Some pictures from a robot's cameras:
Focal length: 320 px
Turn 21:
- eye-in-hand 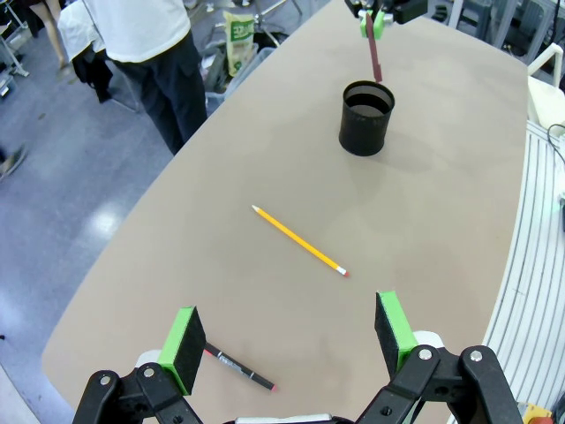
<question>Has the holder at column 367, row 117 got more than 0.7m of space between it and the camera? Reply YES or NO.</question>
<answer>NO</answer>
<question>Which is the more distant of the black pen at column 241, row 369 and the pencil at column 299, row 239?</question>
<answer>the pencil</answer>
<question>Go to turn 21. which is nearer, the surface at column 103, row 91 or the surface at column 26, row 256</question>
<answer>the surface at column 26, row 256</answer>
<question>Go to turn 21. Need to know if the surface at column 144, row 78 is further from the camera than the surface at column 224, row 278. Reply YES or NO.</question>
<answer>YES</answer>
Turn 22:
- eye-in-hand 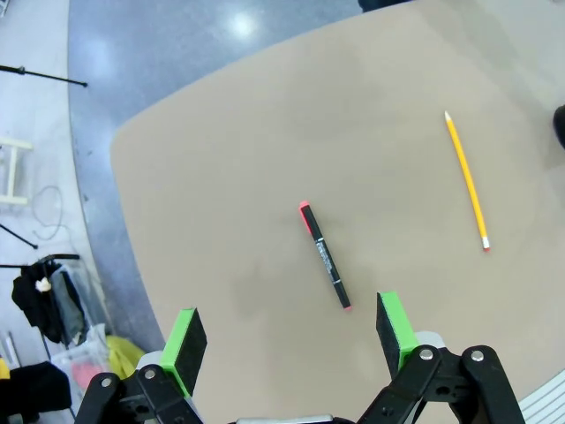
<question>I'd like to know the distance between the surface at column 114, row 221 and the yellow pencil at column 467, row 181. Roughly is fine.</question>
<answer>around 1.61m</answer>
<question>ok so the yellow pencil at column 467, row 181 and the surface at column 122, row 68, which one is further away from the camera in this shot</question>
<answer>the surface at column 122, row 68</answer>
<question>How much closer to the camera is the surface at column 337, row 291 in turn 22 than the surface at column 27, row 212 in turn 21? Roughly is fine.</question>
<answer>1.36m</answer>
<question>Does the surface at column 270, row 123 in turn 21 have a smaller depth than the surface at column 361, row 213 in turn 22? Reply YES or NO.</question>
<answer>NO</answer>
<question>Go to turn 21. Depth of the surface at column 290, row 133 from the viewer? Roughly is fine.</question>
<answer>around 0.57m</answer>
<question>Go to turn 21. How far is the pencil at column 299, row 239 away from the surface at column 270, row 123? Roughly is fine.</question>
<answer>around 0.24m</answer>
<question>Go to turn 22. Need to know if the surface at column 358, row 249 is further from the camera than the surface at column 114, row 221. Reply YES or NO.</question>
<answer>NO</answer>
